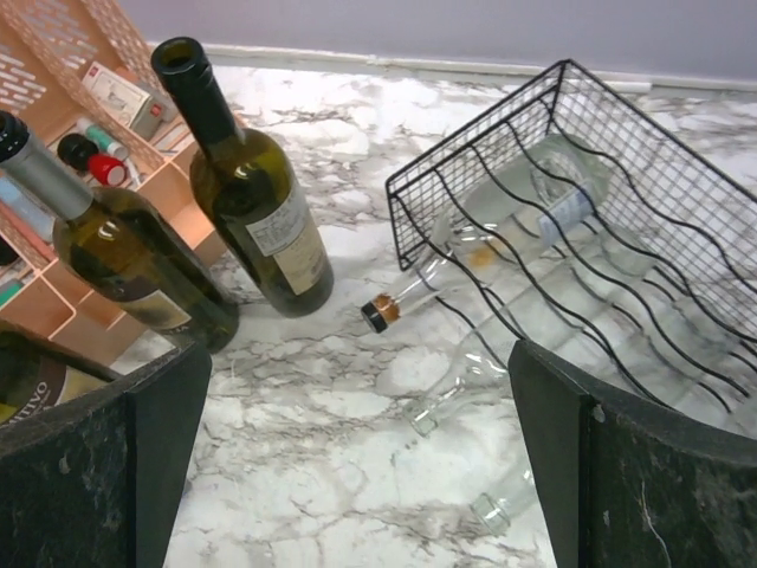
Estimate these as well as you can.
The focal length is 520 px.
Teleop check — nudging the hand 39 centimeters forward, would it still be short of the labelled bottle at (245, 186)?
no

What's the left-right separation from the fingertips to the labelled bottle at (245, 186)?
left: 8.5 centimeters

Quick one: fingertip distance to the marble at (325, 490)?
34.4 centimeters

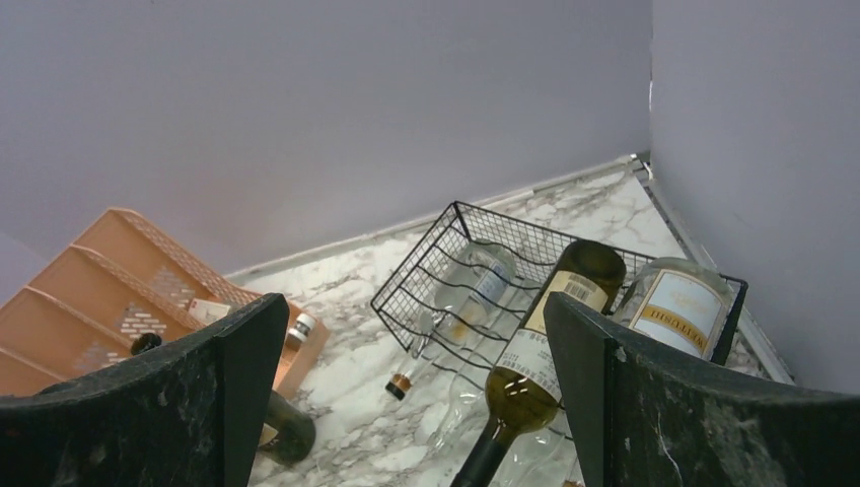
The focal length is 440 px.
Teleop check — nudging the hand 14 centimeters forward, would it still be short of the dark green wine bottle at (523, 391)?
no

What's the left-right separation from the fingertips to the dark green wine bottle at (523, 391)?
right: 9.0 centimeters

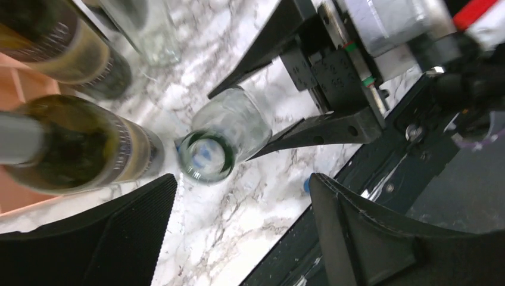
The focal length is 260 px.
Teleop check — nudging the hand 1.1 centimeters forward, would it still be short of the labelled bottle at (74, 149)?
yes

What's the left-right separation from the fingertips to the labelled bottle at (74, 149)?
left: 11.1 centimeters

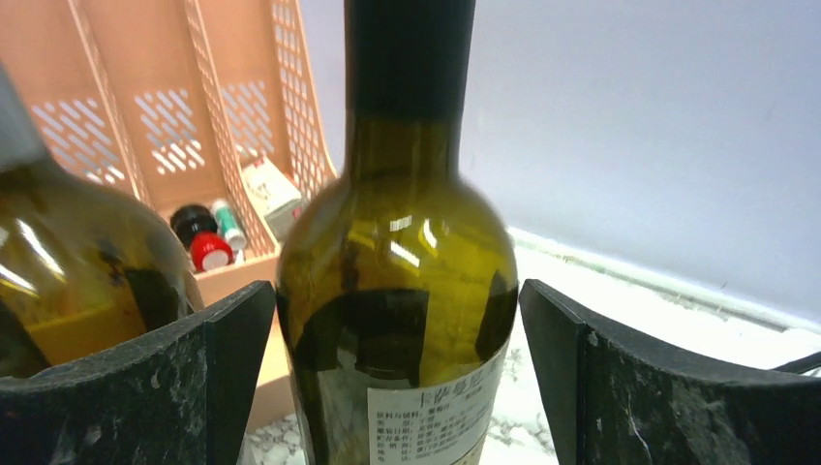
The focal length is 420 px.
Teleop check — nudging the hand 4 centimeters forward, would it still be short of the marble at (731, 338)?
yes

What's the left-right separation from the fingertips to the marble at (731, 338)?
right: 28.5 centimeters

